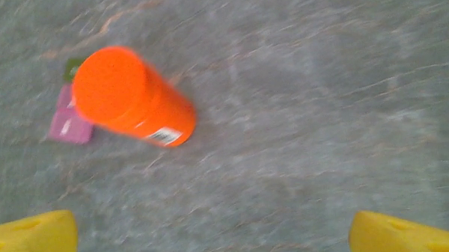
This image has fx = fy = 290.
A person stands in front of the camera, facing it. Which of their hands, right or left, is farther from the orange bottle at column 122, row 95?
(a) right (b) left
(b)
Which side, right or left, should the arm veer to deliberately nudge the orange bottle at column 122, row 95?
(a) left (b) right
(a)
